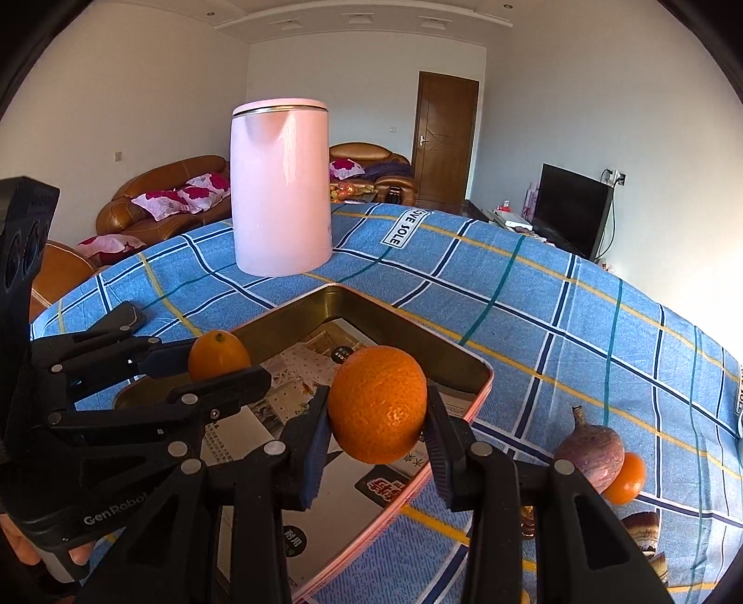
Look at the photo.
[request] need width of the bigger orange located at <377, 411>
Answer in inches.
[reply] It's about 1.4 inches across.
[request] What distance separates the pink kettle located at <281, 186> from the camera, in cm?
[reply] Close to 27.8 centimetres.
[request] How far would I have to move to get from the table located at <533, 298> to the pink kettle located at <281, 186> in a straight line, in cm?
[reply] My estimate is 31.1 centimetres.
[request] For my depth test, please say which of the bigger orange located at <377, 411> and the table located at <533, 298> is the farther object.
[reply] The table, it's more distant.
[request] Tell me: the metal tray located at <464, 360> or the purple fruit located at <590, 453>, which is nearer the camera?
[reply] That's the purple fruit.
